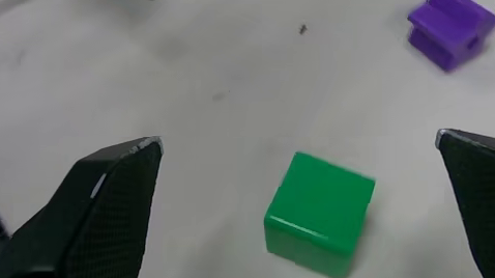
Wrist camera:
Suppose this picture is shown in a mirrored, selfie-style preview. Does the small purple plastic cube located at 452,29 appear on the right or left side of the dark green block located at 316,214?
left
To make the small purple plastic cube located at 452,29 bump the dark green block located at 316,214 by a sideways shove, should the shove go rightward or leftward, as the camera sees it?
leftward
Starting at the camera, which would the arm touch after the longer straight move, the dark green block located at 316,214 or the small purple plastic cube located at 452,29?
the small purple plastic cube
